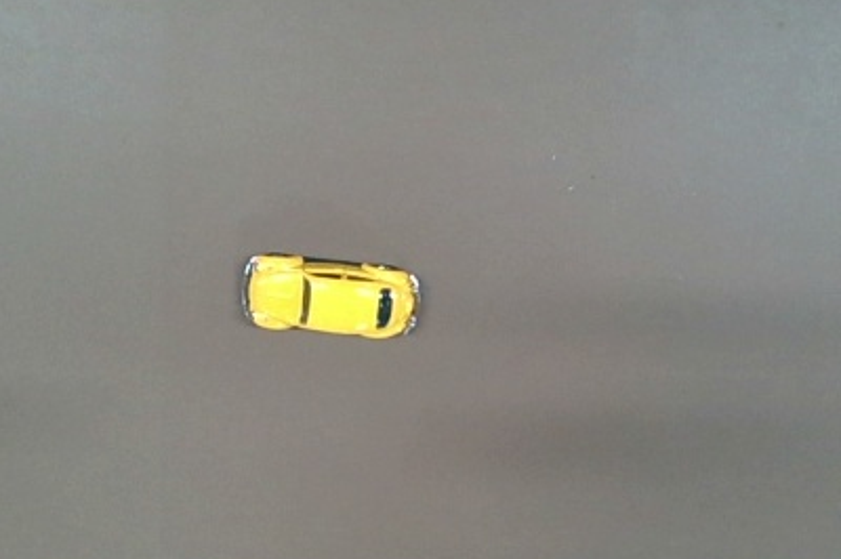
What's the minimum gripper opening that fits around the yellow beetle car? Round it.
4 centimeters

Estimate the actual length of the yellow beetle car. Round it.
About 11 centimeters.

